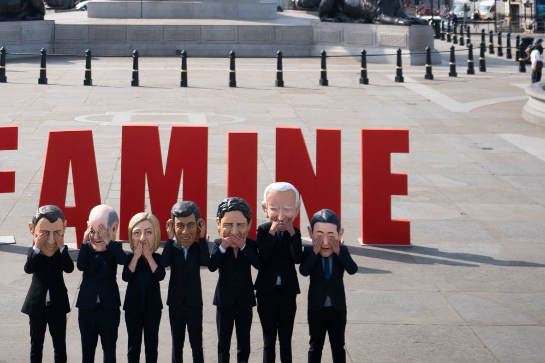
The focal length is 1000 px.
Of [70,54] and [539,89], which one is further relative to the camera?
[70,54]

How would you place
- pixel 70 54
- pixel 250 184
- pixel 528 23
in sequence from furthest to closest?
pixel 528 23 > pixel 70 54 > pixel 250 184

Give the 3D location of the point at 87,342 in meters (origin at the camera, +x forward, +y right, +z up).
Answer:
(6.98, -1.30, -1.14)

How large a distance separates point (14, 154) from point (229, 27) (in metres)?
22.0

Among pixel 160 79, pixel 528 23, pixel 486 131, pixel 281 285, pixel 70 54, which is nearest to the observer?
pixel 281 285

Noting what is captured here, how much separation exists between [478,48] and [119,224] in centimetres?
3604

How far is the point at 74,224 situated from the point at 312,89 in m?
16.8

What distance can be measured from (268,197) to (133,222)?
1038 mm

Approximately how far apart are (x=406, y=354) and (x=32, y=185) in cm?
772

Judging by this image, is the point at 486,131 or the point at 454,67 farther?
the point at 454,67

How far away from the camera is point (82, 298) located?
274 inches

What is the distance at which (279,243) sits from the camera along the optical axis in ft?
23.7

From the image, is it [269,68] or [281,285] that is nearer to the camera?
[281,285]

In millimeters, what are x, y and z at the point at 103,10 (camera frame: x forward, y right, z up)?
(41044, -6990, 7099)

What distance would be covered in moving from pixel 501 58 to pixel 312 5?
12447 millimetres

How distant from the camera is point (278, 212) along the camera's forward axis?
23.9 ft

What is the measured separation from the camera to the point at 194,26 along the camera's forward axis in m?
37.3

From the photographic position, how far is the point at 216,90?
26.2 meters

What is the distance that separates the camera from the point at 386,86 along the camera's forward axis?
28260 millimetres

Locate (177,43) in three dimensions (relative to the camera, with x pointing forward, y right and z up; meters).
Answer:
(37.21, -3.55, 5.18)

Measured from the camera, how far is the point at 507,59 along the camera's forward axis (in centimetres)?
4032

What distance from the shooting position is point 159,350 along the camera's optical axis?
813 cm

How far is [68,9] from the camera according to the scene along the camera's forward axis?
5086 centimetres
